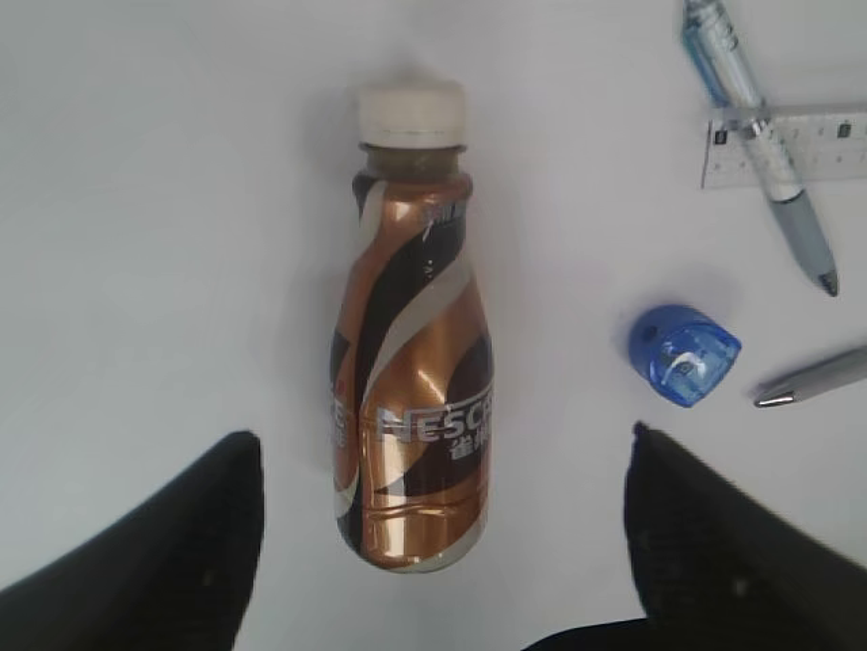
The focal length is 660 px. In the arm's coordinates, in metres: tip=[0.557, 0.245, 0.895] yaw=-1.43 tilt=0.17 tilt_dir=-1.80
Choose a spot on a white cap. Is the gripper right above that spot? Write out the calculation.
White cap: at (411, 114)
Going straight down, the gripper lands at: (397, 287)
Gap right in the picture ≈ 0.005 m
Gap up in the picture ≈ 0.050 m
Picture right, in the arm's axes = (cos(yaw), sin(yaw)) = (cos(-1.43), sin(-1.43)) = (0.140, -0.990)
Picture up, in the arm's axes = (-sin(yaw), cos(yaw)) = (0.990, 0.140)
Move = gap right × picture right + gap up × picture up = 0.005 × (0.140, -0.990) + 0.050 × (0.990, 0.140) = (0.050, 0.002) m
New position = tip + move = (0.557, 0.245) + (0.050, 0.002) = (0.607, 0.247) m
Distance to move = √(0.050² + 0.002²) = 0.050 m
Lined up (within 0.02 m)? 0.050 ≥ 0.02, so no
